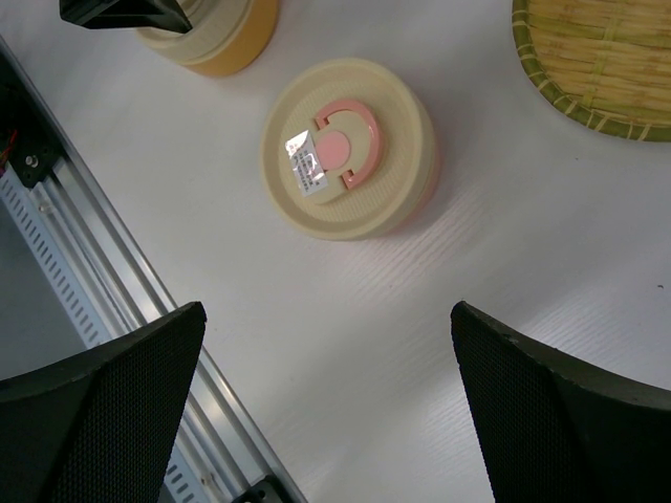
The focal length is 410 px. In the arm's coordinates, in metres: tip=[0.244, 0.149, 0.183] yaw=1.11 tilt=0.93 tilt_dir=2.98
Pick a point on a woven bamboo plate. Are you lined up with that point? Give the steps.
Woven bamboo plate: at (594, 57)
Where the gripper would land if lowered straight down: (412, 282)
Error right in the picture ≈ 0.116 m
Error up in the picture ≈ 0.144 m
Picture right, in the arm's axes = (cos(yaw), sin(yaw)) = (cos(1.11), sin(1.11)) = (0.445, 0.896)
Picture up, in the arm's axes = (-sin(yaw), cos(yaw)) = (-0.896, 0.445)
Move = error right × picture right + error up × picture up = 0.116 × (0.445, 0.896) + 0.144 × (-0.896, 0.445) = (-0.077, 0.168) m
Goal = tip + move = (0.244, 0.149) + (-0.077, 0.168) = (0.167, 0.317) m
Length of the move = √((-0.077)² + 0.168²) = 0.185 m
Lined up (within 0.02 m)? 0.185 ≥ 0.02, so no
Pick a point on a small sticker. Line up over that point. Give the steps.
Small sticker: at (306, 165)
Where the gripper would land if lowered straight down: (412, 282)
Error right in the picture ≈ -0.057 m
Error up in the picture ≈ 0.078 m
Picture right, in the arm's axes = (cos(yaw), sin(yaw)) = (cos(1.11), sin(1.11)) = (0.445, 0.896)
Picture up, in the arm's axes = (-sin(yaw), cos(yaw)) = (-0.896, 0.445)
Move = error right × picture right + error up × picture up = -0.057 × (0.445, 0.896) + 0.078 × (-0.896, 0.445) = (-0.095, -0.016) m
Goal = tip + move = (0.244, 0.149) + (-0.095, -0.016) = (0.149, 0.133) m
Length of the move = √((-0.095)² + (-0.016)²) = 0.096 m
Lined up before moving (within 0.02 m)? 0.096 ≥ 0.02, so no
